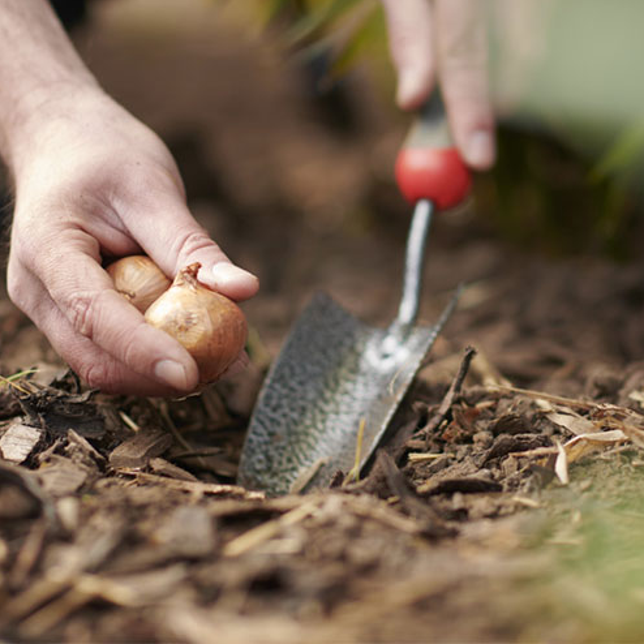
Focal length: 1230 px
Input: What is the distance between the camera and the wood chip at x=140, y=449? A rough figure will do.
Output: 58 centimeters
